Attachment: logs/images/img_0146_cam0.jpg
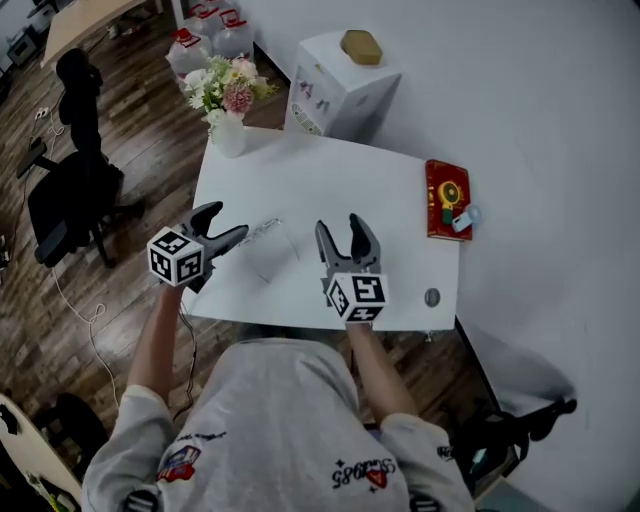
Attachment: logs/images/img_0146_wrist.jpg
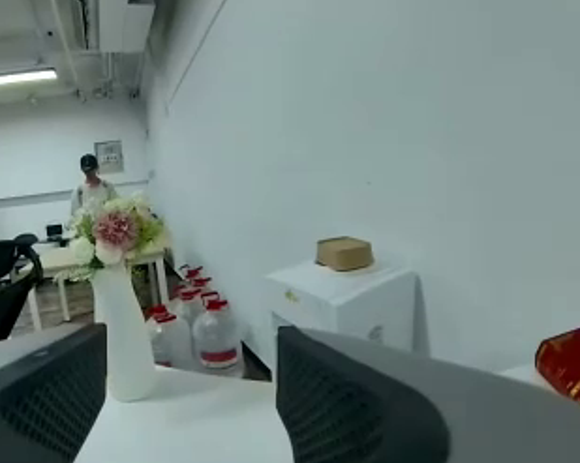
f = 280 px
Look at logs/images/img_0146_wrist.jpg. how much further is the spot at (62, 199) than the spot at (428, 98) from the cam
~303.1 centimetres.
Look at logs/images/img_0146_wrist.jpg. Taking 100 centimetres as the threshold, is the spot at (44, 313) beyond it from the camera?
Yes.
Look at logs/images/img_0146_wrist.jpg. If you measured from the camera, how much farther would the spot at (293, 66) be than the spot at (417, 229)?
~25.2 centimetres.
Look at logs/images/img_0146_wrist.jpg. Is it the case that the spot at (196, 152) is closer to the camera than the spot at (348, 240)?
No.
